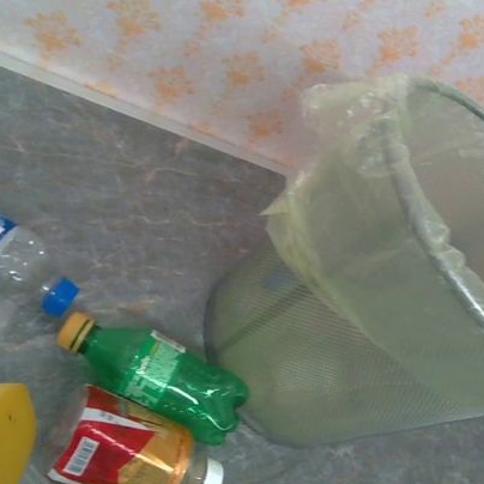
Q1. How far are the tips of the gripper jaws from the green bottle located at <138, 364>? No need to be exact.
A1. Around 0.30 m

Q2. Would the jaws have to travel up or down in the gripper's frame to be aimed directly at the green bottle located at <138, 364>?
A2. Down

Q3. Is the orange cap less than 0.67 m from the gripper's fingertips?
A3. Yes

